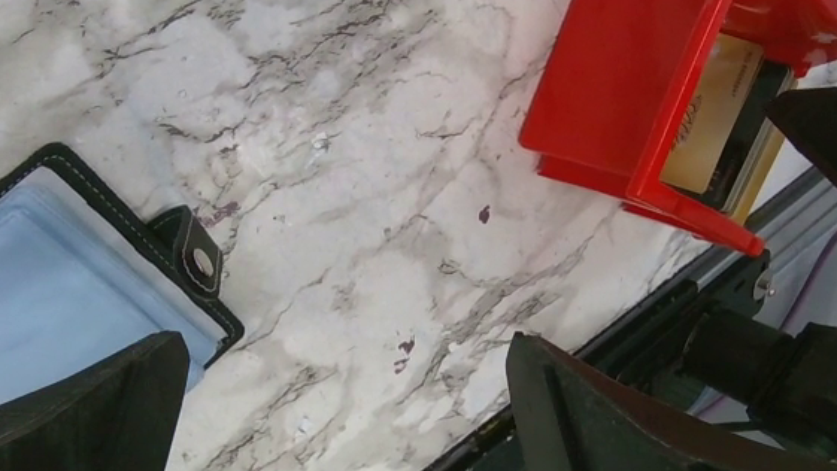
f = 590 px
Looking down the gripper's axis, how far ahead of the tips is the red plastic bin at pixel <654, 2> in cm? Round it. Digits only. 16
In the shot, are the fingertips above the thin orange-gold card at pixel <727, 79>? no
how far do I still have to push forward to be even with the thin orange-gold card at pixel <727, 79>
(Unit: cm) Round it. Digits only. 21
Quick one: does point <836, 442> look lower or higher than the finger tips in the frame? lower
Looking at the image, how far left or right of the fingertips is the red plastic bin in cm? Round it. right: 13
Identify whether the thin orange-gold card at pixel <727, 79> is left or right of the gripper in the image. right
